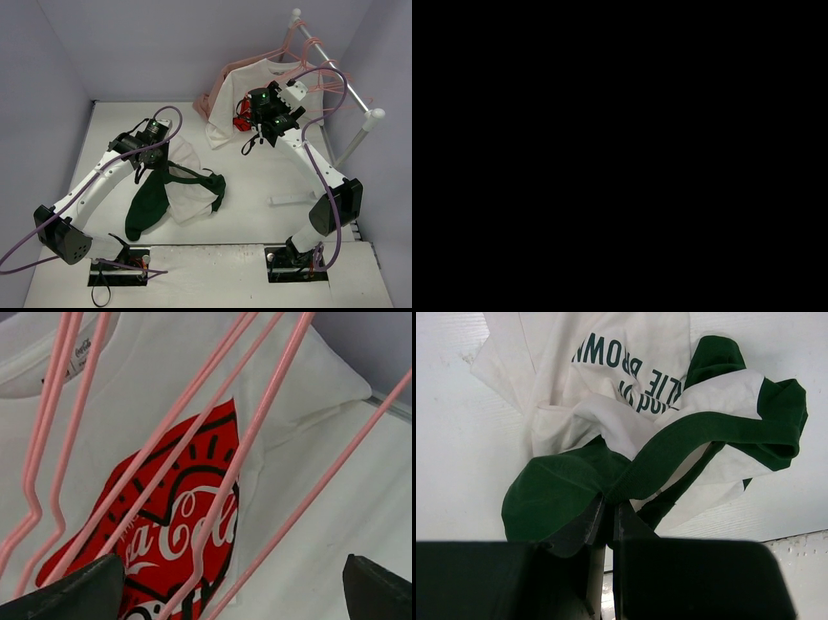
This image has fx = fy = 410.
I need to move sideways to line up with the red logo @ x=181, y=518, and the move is 52 mm left.
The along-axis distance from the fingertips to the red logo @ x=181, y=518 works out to 189 mm.
